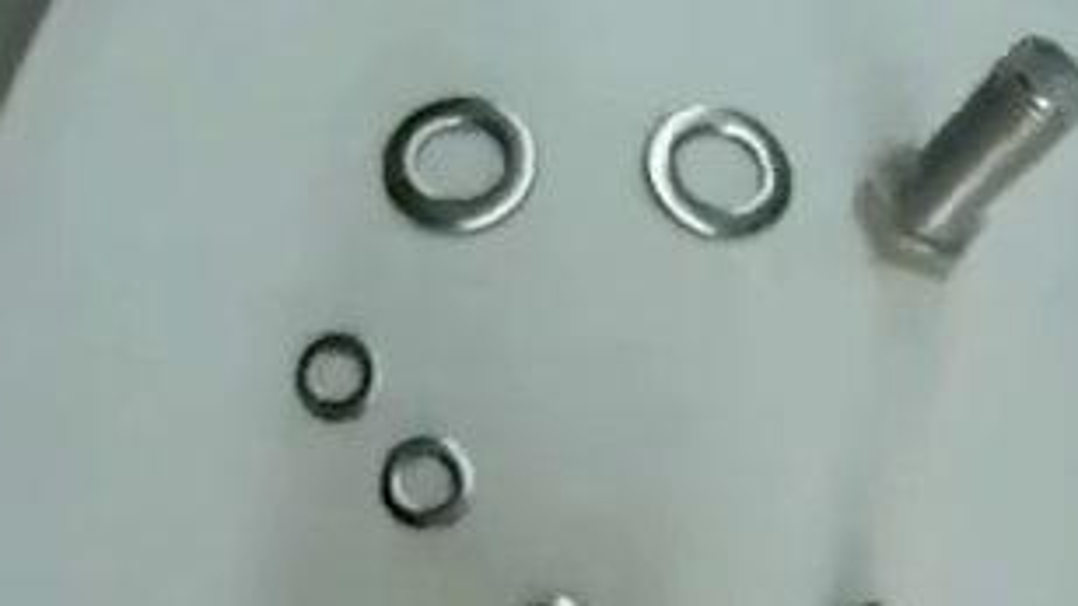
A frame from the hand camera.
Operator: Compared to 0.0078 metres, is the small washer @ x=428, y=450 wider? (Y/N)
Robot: Y
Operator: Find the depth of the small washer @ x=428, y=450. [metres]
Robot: 0.150 metres
